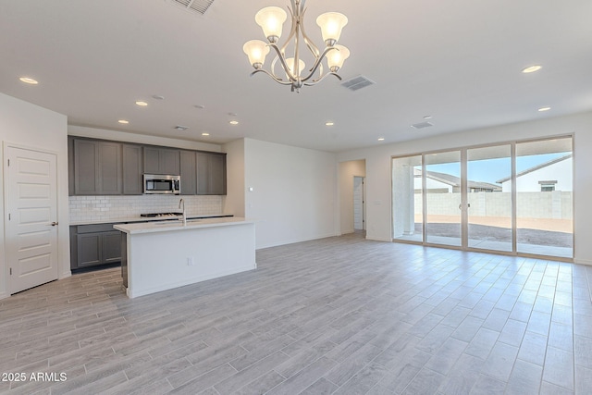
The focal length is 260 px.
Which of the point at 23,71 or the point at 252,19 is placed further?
the point at 23,71

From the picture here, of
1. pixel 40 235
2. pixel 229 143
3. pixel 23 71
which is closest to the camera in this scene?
pixel 23 71

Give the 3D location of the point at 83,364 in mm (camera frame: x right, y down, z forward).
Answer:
(-1694, 1336, 2104)

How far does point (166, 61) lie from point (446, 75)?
3255 millimetres

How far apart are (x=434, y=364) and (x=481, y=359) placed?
41 centimetres

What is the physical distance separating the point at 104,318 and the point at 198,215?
3965mm

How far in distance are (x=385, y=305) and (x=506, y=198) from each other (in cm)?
460

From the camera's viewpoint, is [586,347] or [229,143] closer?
[586,347]

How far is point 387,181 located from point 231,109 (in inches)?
194

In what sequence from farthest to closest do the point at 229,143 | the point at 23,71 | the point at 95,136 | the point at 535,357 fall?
the point at 229,143 → the point at 95,136 → the point at 23,71 → the point at 535,357

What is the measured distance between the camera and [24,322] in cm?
283

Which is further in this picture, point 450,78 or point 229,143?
point 229,143

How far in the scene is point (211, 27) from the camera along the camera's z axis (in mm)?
2273

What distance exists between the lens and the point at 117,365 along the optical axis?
2.09 meters

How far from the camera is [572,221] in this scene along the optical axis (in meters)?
5.09

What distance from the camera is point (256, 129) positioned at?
5.71 m

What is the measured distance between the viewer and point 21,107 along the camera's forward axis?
3820 mm

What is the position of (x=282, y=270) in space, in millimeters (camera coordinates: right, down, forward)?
(-240, 1310, 4723)

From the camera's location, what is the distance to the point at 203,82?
3.37 m

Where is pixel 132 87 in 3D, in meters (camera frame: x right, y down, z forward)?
(-2.14, -1.44, 3.45)

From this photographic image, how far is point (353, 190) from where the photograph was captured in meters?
9.73

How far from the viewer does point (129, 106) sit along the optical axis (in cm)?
418

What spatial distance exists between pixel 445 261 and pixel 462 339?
3161 mm
